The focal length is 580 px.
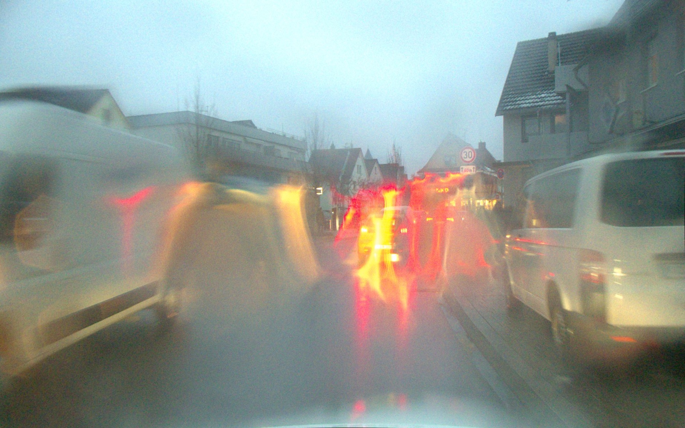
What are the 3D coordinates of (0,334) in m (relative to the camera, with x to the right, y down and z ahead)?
(-2.61, 0.89, 4.33)

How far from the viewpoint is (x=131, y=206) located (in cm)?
663

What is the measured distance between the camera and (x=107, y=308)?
585 cm

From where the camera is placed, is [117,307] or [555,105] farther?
[555,105]

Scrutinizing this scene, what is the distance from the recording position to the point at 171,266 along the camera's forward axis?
793 centimetres

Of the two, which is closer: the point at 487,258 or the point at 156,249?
the point at 156,249

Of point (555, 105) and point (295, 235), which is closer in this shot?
point (555, 105)

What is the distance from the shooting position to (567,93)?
87.1 ft

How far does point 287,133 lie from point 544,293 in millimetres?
64476

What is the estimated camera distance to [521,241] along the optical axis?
7.76 metres

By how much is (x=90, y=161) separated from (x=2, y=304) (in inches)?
74.1

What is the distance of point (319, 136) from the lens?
112 feet

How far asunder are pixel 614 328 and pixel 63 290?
4.75m

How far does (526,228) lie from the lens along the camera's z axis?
8296 millimetres

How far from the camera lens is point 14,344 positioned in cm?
446

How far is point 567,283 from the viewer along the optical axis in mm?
5506

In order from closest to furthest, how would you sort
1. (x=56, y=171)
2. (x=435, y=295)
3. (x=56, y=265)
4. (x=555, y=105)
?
1. (x=56, y=265)
2. (x=56, y=171)
3. (x=435, y=295)
4. (x=555, y=105)

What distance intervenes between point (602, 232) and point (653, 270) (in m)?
0.50

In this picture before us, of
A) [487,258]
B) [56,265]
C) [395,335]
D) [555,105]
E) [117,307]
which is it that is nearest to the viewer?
[56,265]

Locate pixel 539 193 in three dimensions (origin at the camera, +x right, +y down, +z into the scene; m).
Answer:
(2.50, -0.21, 7.49)

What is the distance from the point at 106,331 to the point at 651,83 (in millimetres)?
16500

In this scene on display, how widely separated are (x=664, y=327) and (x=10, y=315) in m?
5.24

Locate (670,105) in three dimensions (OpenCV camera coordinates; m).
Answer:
(8.56, -2.68, 15.31)
